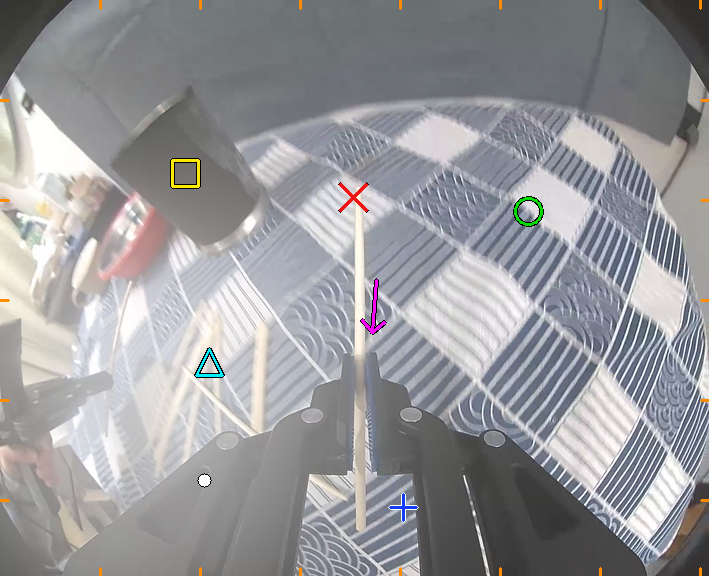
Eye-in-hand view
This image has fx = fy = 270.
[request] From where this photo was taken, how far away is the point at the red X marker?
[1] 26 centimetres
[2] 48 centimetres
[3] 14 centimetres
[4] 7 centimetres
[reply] 1
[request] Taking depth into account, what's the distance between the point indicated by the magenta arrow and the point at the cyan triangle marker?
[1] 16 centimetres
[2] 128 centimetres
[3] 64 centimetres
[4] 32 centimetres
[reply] 1
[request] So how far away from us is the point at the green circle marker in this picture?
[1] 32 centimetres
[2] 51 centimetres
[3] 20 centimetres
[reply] 3
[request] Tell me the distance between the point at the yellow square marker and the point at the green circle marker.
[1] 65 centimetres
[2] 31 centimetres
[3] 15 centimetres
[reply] 2
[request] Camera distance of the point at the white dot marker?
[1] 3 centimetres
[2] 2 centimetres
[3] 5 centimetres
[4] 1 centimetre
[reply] 3
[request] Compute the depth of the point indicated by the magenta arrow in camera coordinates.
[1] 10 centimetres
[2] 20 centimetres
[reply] 2
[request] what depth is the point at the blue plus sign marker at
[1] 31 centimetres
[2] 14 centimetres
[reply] 2
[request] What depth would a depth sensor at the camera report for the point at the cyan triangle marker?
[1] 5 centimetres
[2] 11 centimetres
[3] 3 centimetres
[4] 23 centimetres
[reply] 4
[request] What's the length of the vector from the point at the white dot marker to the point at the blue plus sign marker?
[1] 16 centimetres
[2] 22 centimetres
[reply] 1
